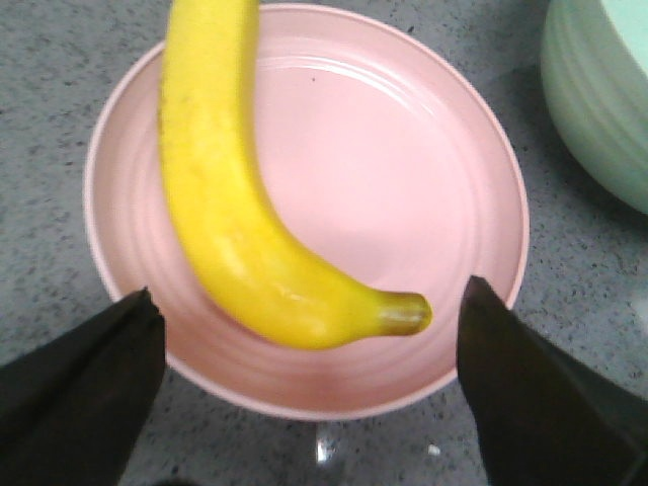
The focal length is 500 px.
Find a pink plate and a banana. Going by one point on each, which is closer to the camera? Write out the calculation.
Pink plate: at (425, 203), depth ≈ 24.9 cm
Banana: at (228, 193), depth ≈ 18.3 cm
Comparison: 18.3 < 24.9
Closer to the camera: banana
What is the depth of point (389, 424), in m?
0.208
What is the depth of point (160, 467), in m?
0.187
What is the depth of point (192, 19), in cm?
20.0
